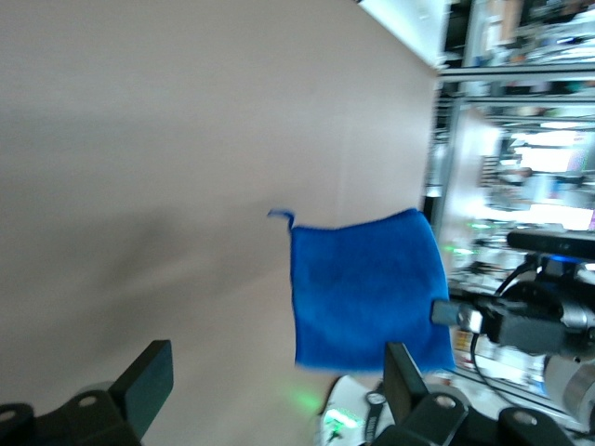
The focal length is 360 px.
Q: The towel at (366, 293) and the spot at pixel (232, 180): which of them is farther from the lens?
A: The spot at pixel (232, 180) lies farther out.
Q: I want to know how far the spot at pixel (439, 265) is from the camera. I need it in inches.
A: Looks like 13.8 in.
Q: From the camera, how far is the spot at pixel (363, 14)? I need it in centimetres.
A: Close to 76.1 cm.
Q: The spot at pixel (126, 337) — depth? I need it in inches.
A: It's 16.1 in away.
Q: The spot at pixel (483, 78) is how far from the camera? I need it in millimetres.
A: 1215 mm.
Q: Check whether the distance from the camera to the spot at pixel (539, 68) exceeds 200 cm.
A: no
